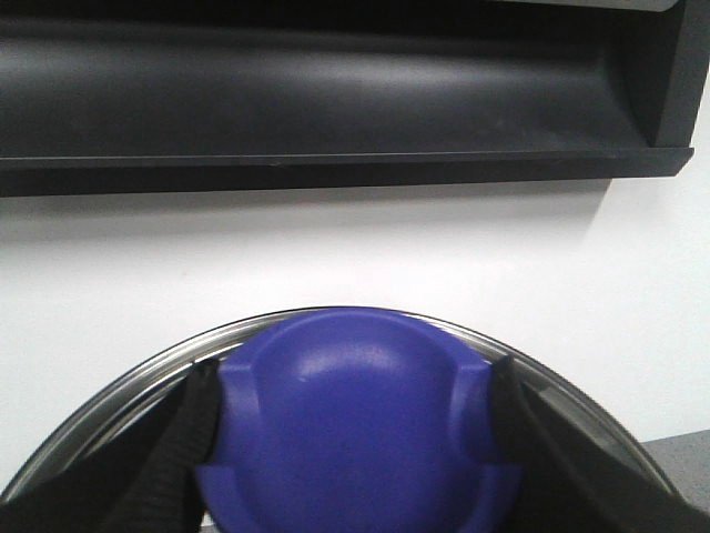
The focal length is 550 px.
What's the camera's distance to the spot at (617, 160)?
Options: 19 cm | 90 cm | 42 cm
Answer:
42 cm
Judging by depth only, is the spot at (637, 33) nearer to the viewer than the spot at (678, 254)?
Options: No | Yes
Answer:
Yes
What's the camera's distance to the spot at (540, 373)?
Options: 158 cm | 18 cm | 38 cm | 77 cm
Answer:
18 cm
